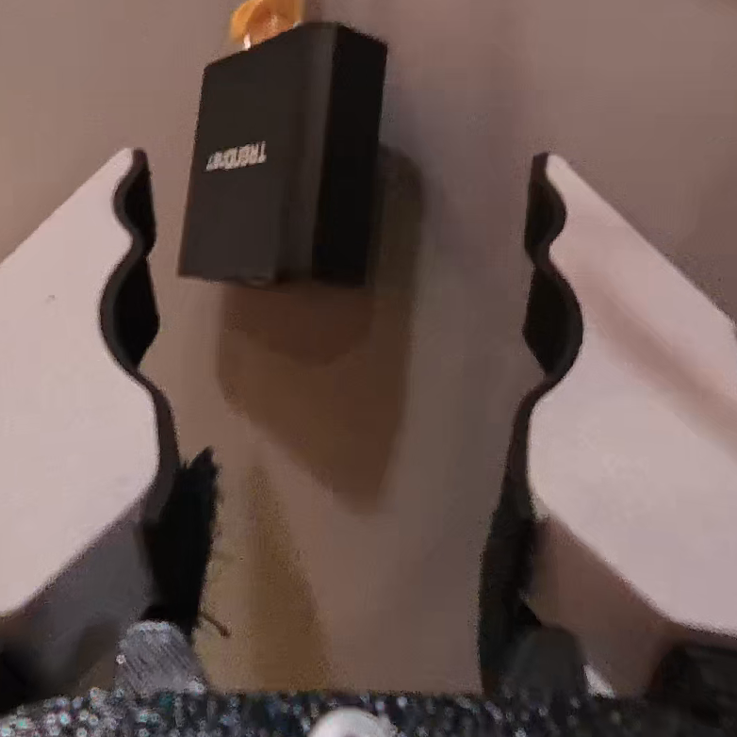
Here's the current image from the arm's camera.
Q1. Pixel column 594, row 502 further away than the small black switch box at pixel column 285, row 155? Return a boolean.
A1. false

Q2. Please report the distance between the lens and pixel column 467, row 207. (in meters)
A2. 0.160 meters

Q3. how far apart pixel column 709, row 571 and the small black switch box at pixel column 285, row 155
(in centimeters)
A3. 11.0 centimeters

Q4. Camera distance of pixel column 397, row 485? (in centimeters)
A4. 16.8 centimeters

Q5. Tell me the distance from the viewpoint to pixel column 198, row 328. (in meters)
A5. 0.197 meters

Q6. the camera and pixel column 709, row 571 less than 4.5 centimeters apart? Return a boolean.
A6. false

